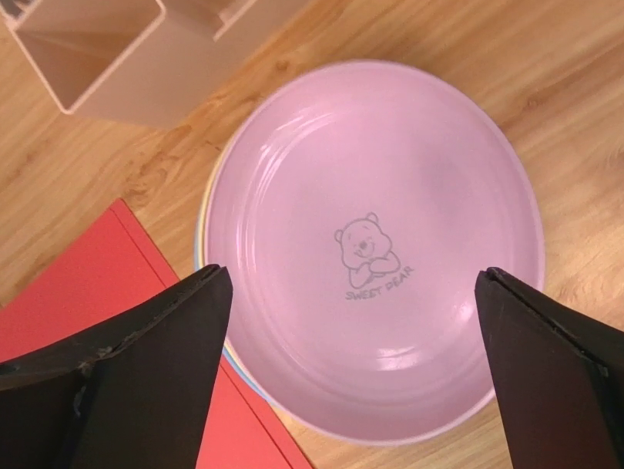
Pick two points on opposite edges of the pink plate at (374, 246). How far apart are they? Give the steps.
Actual span ≈ 21.1 cm
Edge pixels: (296, 417), (443, 82)
Span in pixels = √((443 − 296)² + (417 − 82)²) = 366 px
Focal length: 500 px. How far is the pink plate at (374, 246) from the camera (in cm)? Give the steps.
Depth = focal length × actual span ÷ span in pixels = 500 × 21.1 ÷ 366 = 28.8 cm
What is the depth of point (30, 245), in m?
0.398
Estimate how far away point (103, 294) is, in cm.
37.7
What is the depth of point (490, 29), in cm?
28.9
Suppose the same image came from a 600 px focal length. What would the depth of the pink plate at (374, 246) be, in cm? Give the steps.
Depth = focal length × actual span ÷ span in pixels = 600 × 21.1 ÷ 366 = 34.6 cm
